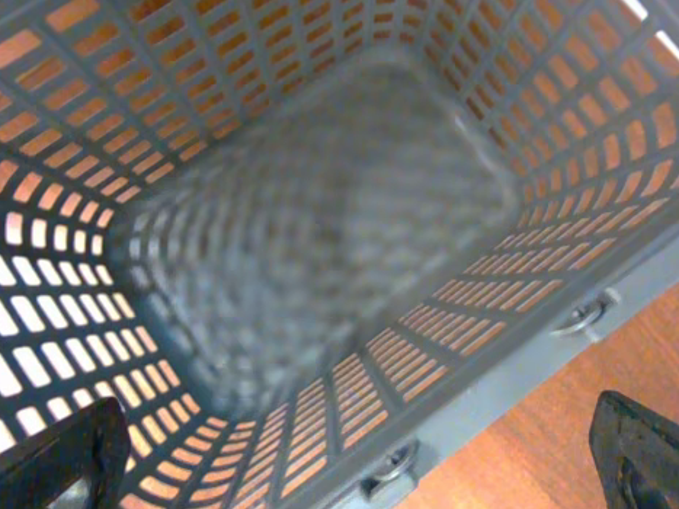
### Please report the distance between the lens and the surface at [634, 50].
Depth: 25.8 centimeters.

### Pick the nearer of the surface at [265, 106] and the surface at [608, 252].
The surface at [608, 252], I think.

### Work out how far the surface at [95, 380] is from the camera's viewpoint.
I'd estimate 32.4 centimeters.

